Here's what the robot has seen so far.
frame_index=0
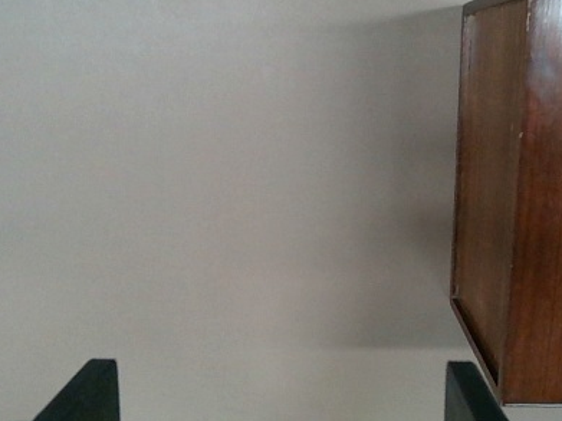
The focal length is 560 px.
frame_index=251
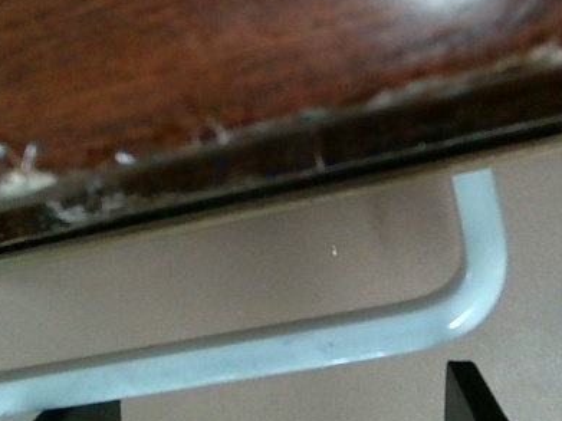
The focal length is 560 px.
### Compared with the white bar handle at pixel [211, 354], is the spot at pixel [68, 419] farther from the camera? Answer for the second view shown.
yes

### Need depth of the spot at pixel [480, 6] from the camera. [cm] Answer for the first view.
51.9 centimeters

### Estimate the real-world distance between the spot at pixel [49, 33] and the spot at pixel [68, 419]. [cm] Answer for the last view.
10.4 centimeters

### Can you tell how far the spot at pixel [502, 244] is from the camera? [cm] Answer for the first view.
45.7 centimeters

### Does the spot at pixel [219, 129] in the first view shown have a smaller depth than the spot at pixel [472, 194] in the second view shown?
no

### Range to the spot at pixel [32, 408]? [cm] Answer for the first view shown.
75.9 centimeters

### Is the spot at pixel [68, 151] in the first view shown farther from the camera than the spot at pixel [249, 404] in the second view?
yes

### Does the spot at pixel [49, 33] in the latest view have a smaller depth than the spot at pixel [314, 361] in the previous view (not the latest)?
yes

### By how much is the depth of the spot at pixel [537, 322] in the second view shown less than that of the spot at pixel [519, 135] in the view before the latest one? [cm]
17.3 centimeters

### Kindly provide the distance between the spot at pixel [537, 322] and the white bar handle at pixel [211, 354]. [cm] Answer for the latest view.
18.1 centimeters

